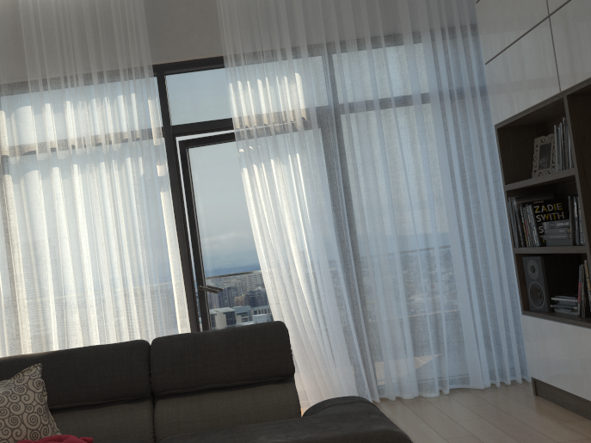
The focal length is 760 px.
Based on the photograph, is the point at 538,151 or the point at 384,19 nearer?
the point at 538,151

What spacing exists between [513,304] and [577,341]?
1.23m

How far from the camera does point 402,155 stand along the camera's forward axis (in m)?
5.16

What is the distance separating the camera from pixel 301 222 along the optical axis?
5.16m

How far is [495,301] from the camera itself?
17.1 feet

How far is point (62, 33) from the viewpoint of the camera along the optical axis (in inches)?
198

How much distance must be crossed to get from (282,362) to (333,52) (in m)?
2.52

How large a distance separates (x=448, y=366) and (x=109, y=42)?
3192 mm

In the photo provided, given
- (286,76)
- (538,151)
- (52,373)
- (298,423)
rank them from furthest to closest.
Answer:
(286,76) → (538,151) → (52,373) → (298,423)

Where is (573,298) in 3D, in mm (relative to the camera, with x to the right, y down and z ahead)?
(1527, 422, 4333)

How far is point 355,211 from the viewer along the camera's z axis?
5175mm

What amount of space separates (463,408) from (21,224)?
304 centimetres

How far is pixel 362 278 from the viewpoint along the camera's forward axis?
206 inches

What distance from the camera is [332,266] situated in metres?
5.09

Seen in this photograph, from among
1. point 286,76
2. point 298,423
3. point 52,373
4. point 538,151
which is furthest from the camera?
point 286,76

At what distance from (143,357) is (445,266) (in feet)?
8.31

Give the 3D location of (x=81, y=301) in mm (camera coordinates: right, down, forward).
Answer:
(-1409, 527, 4936)

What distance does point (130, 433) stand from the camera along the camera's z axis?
3253 millimetres

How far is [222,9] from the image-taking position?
510 centimetres

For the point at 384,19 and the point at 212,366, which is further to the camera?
the point at 384,19

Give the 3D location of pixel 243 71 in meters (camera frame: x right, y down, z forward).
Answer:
(-0.35, -1.00, 5.08)

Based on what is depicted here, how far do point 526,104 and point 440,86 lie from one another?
1.01m
